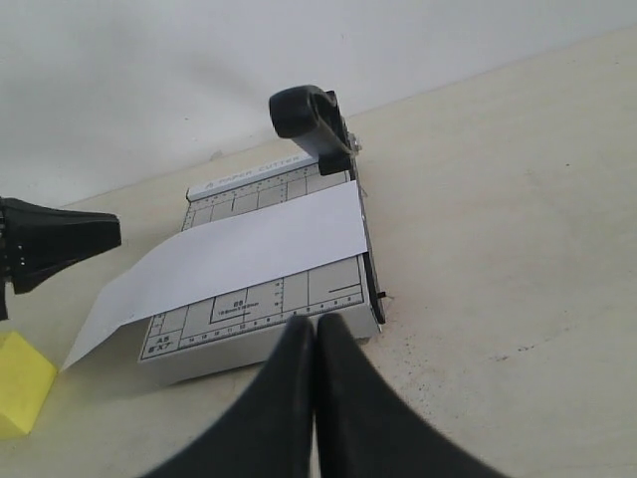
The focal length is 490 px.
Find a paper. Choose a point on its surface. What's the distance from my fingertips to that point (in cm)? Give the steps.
Where the fingertips would meet: at (314, 347), depth ≈ 12.0 cm
Paper: at (224, 256), depth ≈ 42.2 cm
Forward = object depth − fingertip depth = 42.2 − 12.0 = 30.2 cm
Right of the fingertips ≈ -7.9 cm
Down from the fingertips ≈ 0.2 cm
Distance = √(forward² + right² + down²) = √(30.2² + (-7.9)² + 0.2²) = 31.2 cm
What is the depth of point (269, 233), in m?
0.428
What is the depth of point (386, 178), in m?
0.500
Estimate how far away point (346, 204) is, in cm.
41.9
